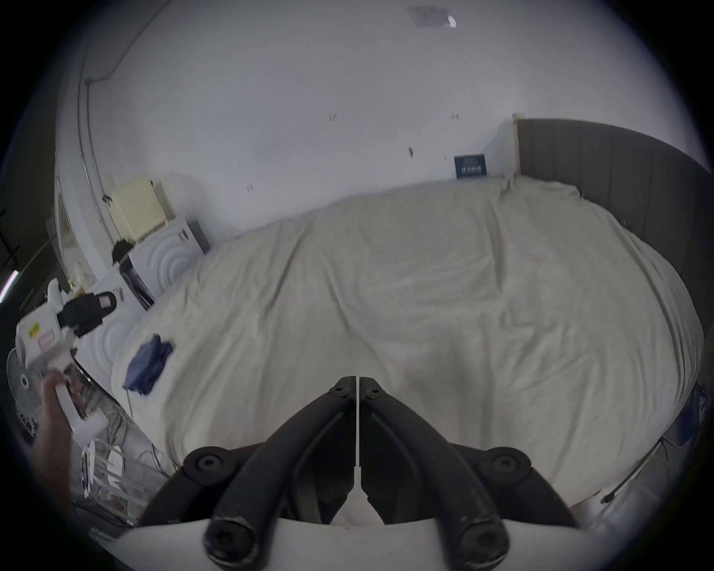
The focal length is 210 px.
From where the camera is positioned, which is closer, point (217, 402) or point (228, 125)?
point (217, 402)

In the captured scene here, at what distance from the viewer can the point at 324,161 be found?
1.00m

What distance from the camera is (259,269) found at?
0.61 m

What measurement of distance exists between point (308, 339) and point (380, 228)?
1.313 feet

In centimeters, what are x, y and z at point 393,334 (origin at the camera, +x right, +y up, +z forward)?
(5.3, -7.2, 30.2)

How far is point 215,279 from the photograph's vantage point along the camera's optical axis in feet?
2.30

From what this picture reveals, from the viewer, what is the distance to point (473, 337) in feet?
0.84

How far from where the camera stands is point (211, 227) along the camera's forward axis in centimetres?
134.2

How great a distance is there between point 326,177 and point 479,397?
116.7 centimetres

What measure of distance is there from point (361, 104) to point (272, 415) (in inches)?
47.93

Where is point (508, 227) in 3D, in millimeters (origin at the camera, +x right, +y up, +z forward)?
(356, 137, 402)

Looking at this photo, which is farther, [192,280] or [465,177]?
[465,177]

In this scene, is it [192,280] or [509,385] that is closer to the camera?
[509,385]

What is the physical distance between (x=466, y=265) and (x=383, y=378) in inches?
10.13

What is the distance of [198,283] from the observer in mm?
746

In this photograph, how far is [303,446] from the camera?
5.4 centimetres

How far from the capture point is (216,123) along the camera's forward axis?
2.816ft

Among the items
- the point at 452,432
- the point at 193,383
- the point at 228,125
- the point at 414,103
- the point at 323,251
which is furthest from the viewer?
the point at 228,125

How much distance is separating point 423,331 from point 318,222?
67.8 centimetres

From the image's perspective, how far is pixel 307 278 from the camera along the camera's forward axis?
487mm

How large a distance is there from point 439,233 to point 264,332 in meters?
0.45

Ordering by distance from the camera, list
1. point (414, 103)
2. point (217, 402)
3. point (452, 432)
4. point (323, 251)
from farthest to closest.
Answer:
point (414, 103) → point (323, 251) → point (217, 402) → point (452, 432)

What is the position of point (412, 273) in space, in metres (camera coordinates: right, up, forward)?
(0.106, 0.024, 0.396)
